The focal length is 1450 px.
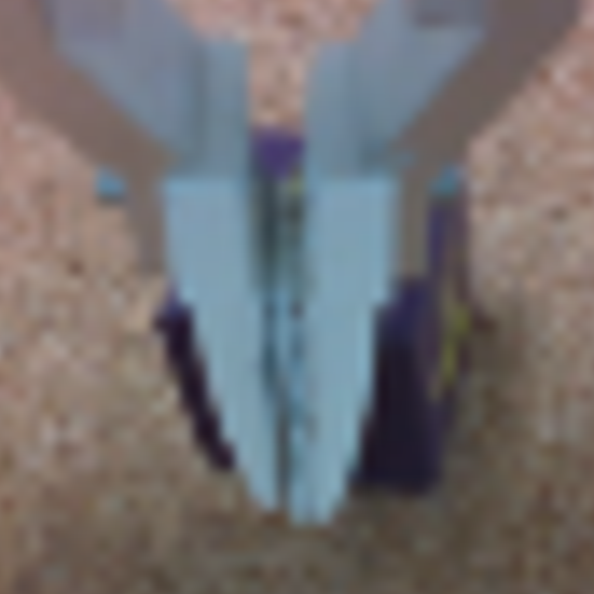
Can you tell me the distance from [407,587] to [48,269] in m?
0.09

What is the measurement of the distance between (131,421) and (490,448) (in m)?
0.06

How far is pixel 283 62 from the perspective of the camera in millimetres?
275

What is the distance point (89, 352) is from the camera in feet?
0.77

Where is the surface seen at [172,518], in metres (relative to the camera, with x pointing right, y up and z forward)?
(-0.018, -0.032, 0.210)

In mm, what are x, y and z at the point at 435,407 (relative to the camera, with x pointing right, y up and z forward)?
(19, -15, 197)

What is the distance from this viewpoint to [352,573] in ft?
0.65

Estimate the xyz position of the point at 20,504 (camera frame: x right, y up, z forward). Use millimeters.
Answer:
(-41, -31, 215)

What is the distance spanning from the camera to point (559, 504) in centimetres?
20.1

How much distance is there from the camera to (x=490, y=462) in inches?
8.19

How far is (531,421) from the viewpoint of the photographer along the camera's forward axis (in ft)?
0.69

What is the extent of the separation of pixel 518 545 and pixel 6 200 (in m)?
0.12

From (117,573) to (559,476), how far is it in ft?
0.21

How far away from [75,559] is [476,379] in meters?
0.07

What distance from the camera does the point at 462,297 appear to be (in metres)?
0.22

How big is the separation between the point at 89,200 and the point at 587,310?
0.294 ft

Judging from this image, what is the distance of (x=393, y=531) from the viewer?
7.97 inches

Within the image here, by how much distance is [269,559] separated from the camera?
0.20 metres
